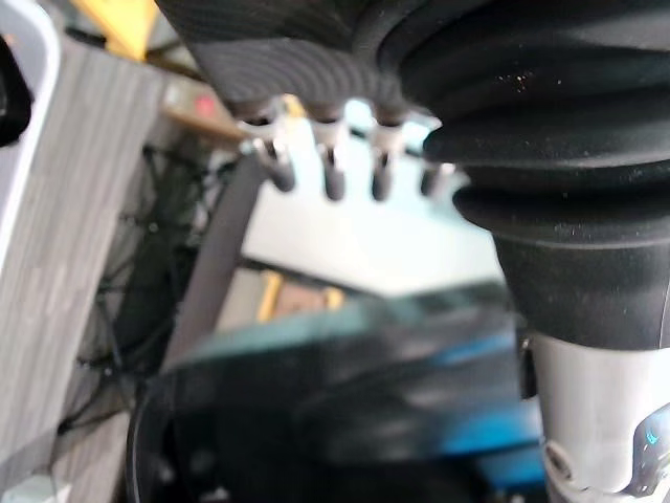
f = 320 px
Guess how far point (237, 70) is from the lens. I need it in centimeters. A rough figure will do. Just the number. 9
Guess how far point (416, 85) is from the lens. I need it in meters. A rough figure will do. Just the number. 0.07
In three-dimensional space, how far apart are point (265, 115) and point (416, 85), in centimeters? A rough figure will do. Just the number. 8
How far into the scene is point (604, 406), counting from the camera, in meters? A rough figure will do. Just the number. 0.08
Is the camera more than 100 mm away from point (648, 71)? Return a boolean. false
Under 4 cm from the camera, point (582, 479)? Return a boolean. false
